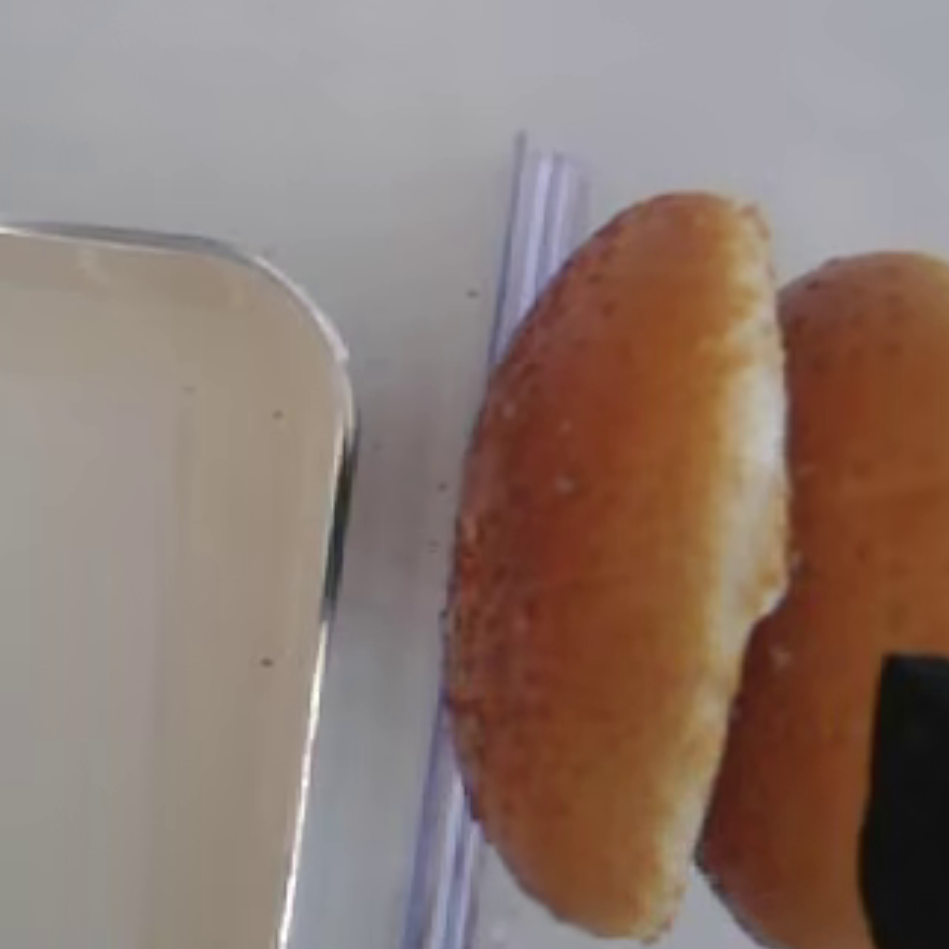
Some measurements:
Determine the length of the bun @ column 622, row 530. In centimeters, please. Reply in plain English. I make the bun @ column 622, row 530 about 8.5 centimeters.
